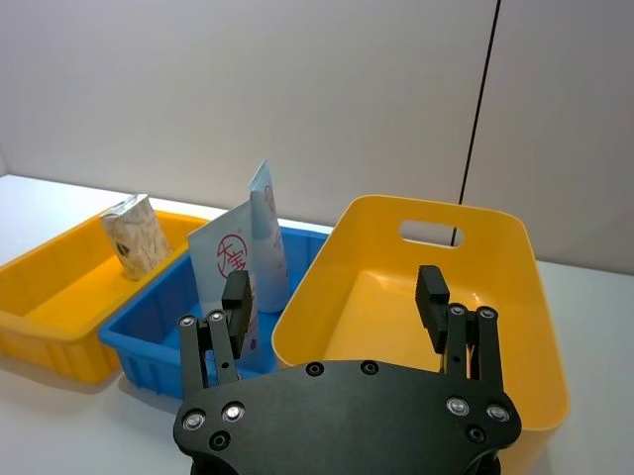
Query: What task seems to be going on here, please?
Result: Possibly sorting packs into bins.
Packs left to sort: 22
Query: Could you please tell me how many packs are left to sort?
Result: There are 22 packs left to sort.
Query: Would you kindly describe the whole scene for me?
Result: Three plastic bins stand on a white surface in front of a pale wall: a shallow yellow one on the left, a blue one in the middle and a taller yellow one on the right. The left bin holds a small patterned pack, the blue bin holds pale packs with red markings, and the right bin looks empty. The two black fingers of a gripper reach in from the bottom of the view.
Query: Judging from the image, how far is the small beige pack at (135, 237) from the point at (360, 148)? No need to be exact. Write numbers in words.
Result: Thirty-one centimetres.
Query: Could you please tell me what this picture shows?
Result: A black two-fingered gripper is held in front of yellow and blue plastic bins on a white surface, with a few packs in some of them.
